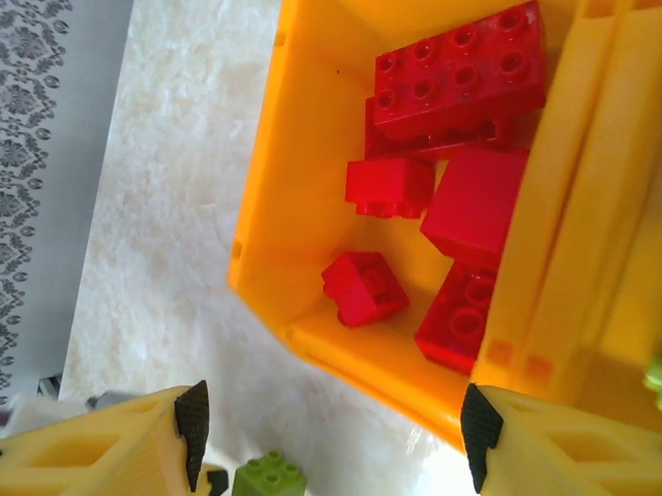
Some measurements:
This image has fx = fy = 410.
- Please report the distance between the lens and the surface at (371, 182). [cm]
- 18.7 cm.
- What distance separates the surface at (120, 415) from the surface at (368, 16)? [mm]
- 179 mm.
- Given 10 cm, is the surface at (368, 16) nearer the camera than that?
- No.
